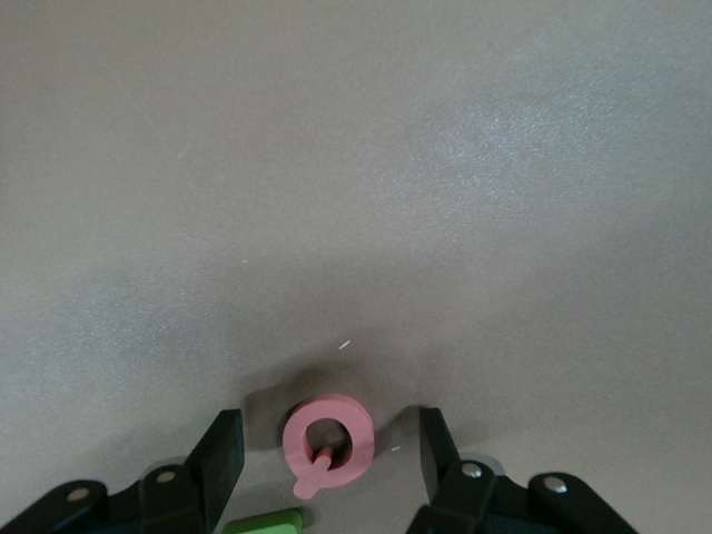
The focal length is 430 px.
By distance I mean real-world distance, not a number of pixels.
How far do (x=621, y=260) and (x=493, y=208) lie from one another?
0.049 m

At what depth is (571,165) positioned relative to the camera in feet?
0.485

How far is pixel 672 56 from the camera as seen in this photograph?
0.474ft

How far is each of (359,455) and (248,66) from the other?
142 millimetres

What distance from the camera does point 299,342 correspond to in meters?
0.155

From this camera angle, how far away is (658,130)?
0.146 metres

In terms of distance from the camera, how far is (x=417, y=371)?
155mm

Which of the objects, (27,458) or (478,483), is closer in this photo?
(478,483)

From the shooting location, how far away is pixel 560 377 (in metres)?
0.153

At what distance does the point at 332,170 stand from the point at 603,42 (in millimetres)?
102

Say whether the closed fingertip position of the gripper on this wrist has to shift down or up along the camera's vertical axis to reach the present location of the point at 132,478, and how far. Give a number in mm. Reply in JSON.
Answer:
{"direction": "down", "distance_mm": 19}

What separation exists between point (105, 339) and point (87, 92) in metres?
0.089

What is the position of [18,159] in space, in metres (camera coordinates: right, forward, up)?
(-0.122, 0.153, 0.039)

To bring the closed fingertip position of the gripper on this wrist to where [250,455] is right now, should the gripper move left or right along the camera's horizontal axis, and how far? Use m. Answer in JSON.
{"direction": "left", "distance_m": 0.029}

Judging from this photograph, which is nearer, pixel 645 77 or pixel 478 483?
pixel 478 483

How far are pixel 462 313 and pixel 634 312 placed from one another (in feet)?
0.199

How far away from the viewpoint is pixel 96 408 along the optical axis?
159 mm

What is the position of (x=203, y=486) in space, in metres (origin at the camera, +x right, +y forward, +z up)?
(-0.043, 0.117, -0.060)

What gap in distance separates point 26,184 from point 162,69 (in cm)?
6.5

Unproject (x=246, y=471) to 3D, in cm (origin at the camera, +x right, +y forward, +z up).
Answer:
(-4.2, 15.9, -7.5)

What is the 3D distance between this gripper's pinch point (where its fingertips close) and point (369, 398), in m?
0.021

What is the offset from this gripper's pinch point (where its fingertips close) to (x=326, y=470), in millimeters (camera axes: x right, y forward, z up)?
(-1, -10, -12)

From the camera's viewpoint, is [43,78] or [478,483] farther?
[43,78]

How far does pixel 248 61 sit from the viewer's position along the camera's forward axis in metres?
0.149

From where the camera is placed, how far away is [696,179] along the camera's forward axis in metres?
0.147
